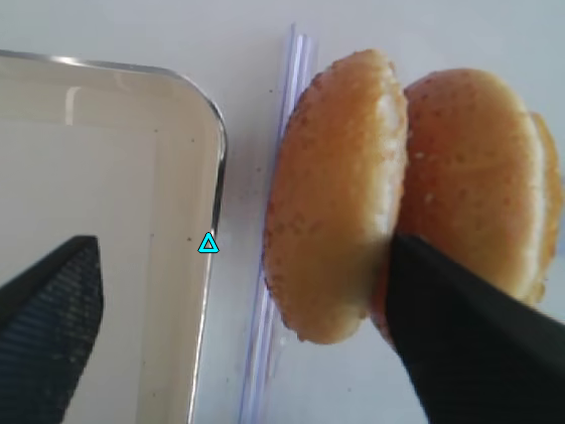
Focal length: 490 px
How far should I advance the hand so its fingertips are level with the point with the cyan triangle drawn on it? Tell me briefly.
Something like 0.084 m.
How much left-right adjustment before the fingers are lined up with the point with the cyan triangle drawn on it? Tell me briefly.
0.015 m left, approximately.
